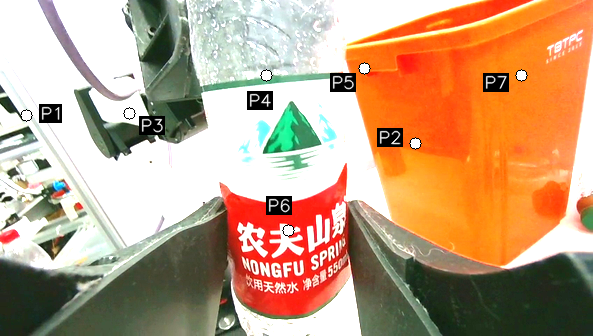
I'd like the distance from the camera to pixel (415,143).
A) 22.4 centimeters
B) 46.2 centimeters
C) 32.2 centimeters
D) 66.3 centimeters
B) 46.2 centimeters
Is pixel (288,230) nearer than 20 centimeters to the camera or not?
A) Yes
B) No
A) Yes
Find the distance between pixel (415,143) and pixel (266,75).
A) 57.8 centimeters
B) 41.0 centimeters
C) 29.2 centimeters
B) 41.0 centimeters
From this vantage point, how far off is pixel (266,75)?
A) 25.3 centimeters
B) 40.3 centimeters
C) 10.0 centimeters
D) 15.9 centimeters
C) 10.0 centimeters
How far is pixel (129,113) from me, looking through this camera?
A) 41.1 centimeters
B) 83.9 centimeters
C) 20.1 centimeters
A) 41.1 centimeters
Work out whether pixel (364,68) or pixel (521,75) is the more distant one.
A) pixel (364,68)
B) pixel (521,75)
A) pixel (364,68)
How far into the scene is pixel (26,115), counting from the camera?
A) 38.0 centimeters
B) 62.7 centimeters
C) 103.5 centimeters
B) 62.7 centimeters
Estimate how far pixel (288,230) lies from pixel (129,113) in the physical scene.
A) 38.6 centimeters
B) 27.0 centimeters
A) 38.6 centimeters
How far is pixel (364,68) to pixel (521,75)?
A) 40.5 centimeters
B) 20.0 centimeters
B) 20.0 centimeters
